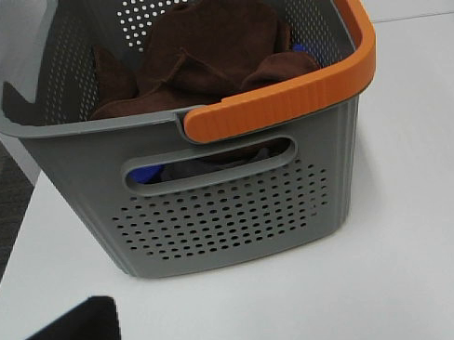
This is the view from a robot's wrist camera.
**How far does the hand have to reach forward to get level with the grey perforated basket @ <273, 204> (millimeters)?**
About 249 millimeters.

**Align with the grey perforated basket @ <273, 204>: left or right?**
Left.

